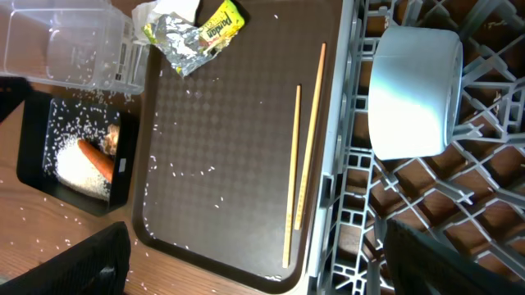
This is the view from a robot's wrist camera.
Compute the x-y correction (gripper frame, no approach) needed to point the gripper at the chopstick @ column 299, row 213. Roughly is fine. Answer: 5 centimeters to the right; 15 centimeters down
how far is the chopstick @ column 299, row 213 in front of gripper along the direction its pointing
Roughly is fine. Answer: 21 centimeters
